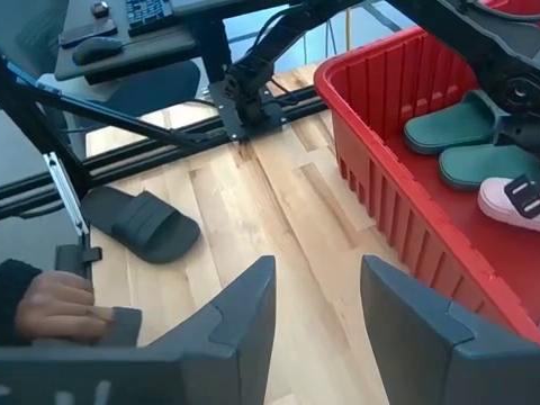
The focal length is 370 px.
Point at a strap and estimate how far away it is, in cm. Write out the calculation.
Position in the image: (147, 212)
Edge pixels: (121, 241), (162, 200)
Apparent span = sqrt((162 - 121)^2 + (241 - 200)^2) = 58 px
Real span: about 9.3 cm
Depth = focal length * real span / apparent span = 370 * 9.3 / 58 = 59.3 cm
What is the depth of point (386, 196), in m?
0.500
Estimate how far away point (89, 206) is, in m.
0.662
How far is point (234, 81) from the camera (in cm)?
69.1
